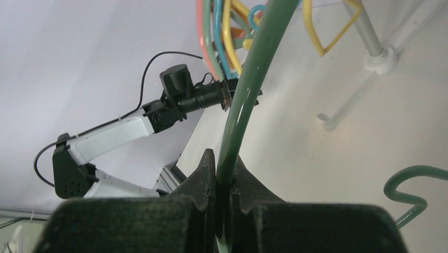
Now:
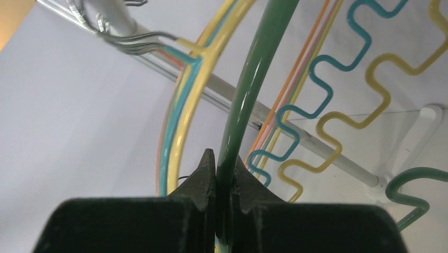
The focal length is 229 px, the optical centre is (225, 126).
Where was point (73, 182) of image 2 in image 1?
[35, 52]
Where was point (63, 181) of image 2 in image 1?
[22, 48]
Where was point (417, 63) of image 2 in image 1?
out of view
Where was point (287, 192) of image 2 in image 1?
[277, 79]
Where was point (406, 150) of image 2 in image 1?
[412, 24]
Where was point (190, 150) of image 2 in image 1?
[173, 37]
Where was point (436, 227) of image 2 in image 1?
[423, 87]
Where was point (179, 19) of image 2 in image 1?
out of view
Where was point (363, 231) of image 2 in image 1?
on the gripper
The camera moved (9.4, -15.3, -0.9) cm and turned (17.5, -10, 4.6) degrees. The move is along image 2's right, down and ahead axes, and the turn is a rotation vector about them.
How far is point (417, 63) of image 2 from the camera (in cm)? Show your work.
Match in image 1: out of view, so can't triangulate
Estimated depth ~ 38.0 cm
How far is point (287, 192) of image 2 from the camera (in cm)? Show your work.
Match in image 1: (277, 79)
Lens distortion: small
Corrected for the turn = (277, 79) rotated by (-17.5, 10, -4.6) degrees = (319, 143)
Shift in y = 143 - 192 = -49 px
Pixels from centre = 143 - 126 = 17 px
Depth = (focal length * move down - pixels from centre * move ahead) / shift = (229 * (-15.3) - 17 * (-0.9)) / (-49) = (-3503.7 - (-15.3)) / (-49) = -3488.4 / (-49) = 71.2 cm
